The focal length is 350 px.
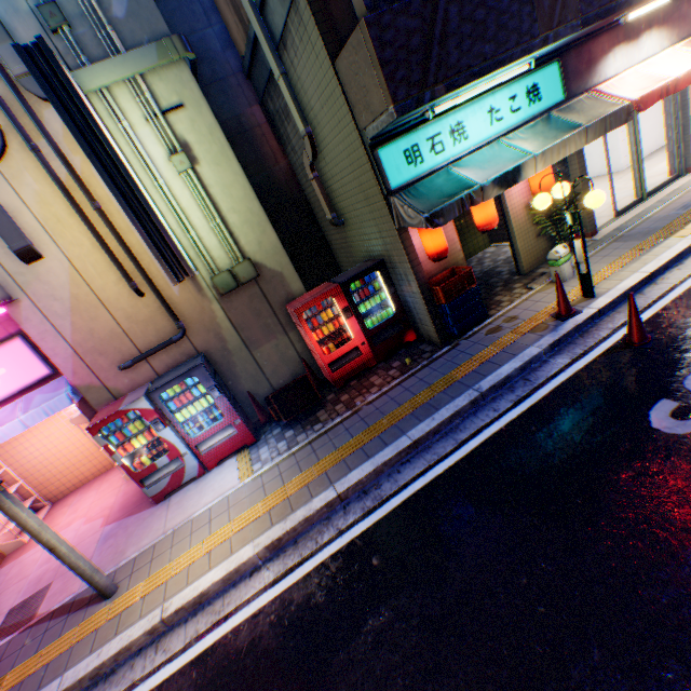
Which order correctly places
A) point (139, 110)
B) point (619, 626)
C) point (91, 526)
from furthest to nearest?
1. point (91, 526)
2. point (139, 110)
3. point (619, 626)

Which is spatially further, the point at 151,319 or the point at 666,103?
the point at 666,103

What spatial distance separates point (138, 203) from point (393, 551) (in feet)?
19.7

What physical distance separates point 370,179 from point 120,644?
7.95 metres

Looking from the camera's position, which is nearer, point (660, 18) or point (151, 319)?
point (151, 319)

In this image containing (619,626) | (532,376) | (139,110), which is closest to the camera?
(619,626)

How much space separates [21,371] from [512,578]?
8903mm

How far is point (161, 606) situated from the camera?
472 centimetres

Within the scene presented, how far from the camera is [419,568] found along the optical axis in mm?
3857

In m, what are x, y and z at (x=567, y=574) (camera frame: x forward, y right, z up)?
(3.21, 2.06, -2.13)

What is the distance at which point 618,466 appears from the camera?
386cm

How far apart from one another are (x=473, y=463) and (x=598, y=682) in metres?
2.35

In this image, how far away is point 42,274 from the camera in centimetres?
626

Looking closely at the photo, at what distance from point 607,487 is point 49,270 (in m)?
9.07

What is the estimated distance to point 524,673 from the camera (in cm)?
279

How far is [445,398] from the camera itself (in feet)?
19.2

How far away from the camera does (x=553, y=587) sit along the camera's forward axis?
10.4 ft

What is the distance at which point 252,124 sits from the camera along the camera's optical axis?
9109mm

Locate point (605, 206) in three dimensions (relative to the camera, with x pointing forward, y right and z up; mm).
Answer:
(10305, 7745, 4138)

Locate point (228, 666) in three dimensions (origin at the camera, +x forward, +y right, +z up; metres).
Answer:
(3.85, -1.31, -3.58)

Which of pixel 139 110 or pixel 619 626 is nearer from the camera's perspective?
pixel 619 626

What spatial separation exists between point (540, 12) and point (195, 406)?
914cm

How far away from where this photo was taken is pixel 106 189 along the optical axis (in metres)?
6.31
